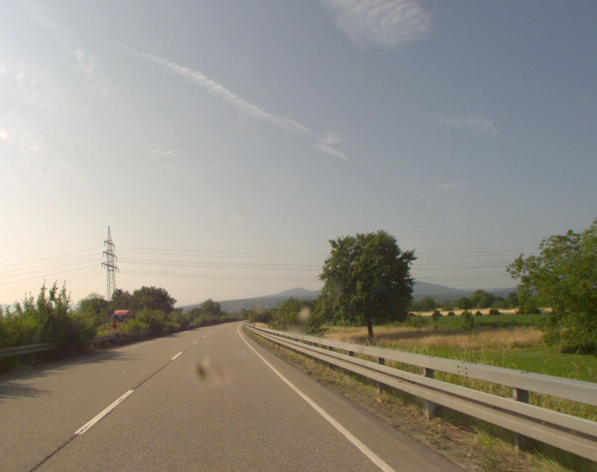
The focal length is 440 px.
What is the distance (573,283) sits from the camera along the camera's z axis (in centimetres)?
4263

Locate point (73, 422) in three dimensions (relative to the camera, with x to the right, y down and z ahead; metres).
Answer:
(-3.46, 2.79, 5.93)

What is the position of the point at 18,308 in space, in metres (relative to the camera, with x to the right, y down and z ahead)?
(-9.96, 2.39, 13.94)

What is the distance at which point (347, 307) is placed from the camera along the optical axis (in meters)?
64.7

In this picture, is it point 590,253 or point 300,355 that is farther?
point 590,253

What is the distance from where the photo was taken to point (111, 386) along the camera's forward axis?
953cm

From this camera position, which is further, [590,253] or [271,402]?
[590,253]

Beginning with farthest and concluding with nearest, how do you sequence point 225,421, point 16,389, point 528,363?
point 528,363, point 16,389, point 225,421

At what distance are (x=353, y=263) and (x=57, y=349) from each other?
60.5 meters

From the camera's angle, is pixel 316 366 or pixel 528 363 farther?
pixel 528 363

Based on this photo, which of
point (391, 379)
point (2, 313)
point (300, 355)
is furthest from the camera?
point (300, 355)

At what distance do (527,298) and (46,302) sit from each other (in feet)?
149

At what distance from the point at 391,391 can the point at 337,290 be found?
59538mm

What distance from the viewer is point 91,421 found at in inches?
236

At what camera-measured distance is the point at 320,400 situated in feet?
26.8

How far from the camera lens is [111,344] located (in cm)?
2719

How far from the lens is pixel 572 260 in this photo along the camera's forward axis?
43.5m

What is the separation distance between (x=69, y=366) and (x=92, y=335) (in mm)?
7092

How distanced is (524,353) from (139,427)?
48214 millimetres

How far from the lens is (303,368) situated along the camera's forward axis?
1399 centimetres

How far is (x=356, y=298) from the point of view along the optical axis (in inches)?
2508

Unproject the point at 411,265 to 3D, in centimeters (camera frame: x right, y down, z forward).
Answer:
(1540, 465, 6766)

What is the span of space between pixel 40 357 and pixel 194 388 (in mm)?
10085
